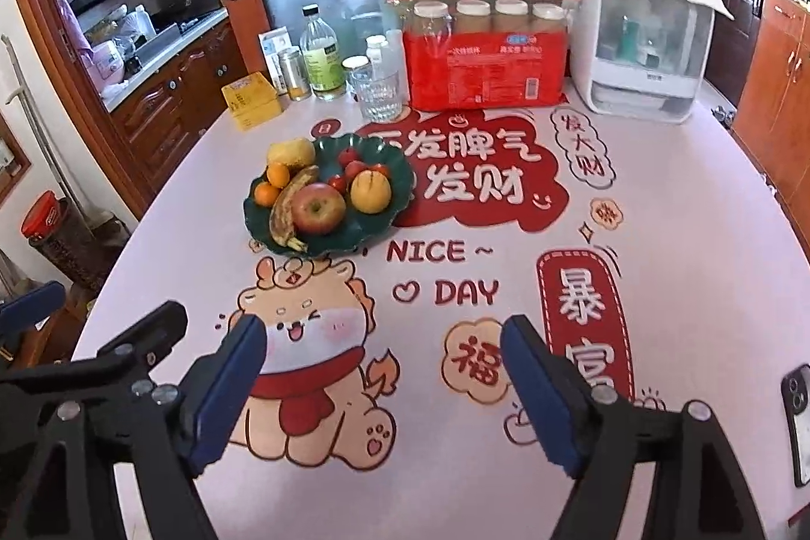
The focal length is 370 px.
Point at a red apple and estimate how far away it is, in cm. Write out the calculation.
Pixel: (318, 208)
Opposite edges: (291, 209), (346, 209)
Size in pixels = 346 - 291 = 55 px
Physical size ≈ 6.8 cm
Depth = focal length × physical size / size in pixels = 370 × 6.8 / 55 = 45.7 cm
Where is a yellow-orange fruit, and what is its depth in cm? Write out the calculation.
Pixel: (370, 190)
Opposite edges: (370, 169), (370, 214)
Size in pixels = 214 - 169 = 45 px
Physical size ≈ 5.6 cm
Depth = focal length × physical size / size in pixels = 370 × 5.6 / 45 = 46.0 cm
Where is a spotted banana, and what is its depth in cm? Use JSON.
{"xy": [286, 207], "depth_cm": 46.9}
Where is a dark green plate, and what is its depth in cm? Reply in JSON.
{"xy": [370, 227], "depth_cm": 46.2}
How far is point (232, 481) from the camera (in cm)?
27.3
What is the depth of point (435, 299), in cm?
39.1
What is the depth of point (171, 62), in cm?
141.7
